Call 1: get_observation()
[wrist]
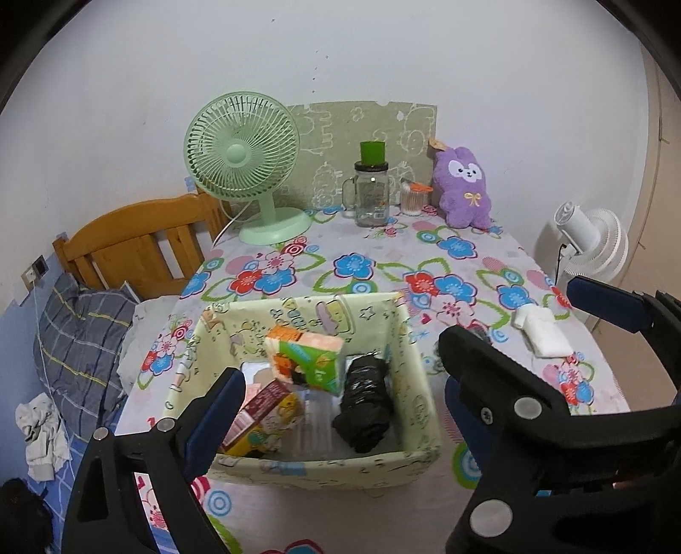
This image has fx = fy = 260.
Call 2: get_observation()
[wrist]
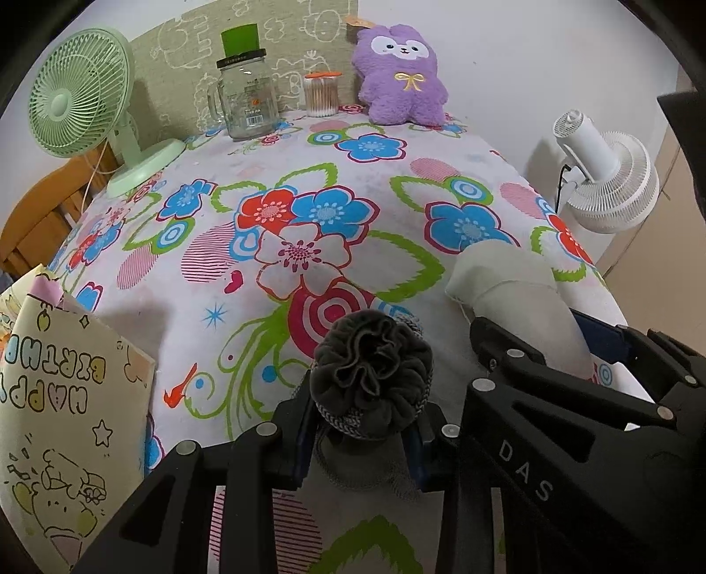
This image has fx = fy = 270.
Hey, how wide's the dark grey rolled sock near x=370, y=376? Approx. 38 mm.
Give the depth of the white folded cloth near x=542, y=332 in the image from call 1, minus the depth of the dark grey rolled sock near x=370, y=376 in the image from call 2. 197 mm.
